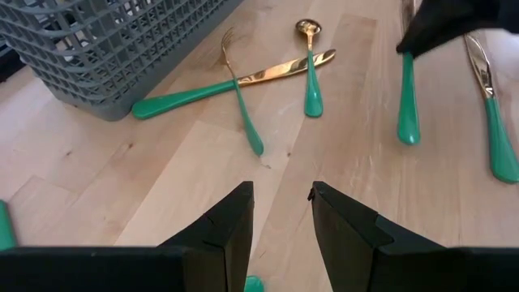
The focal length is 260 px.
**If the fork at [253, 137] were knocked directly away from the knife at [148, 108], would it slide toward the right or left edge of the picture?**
right

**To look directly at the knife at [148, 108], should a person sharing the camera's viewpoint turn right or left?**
left

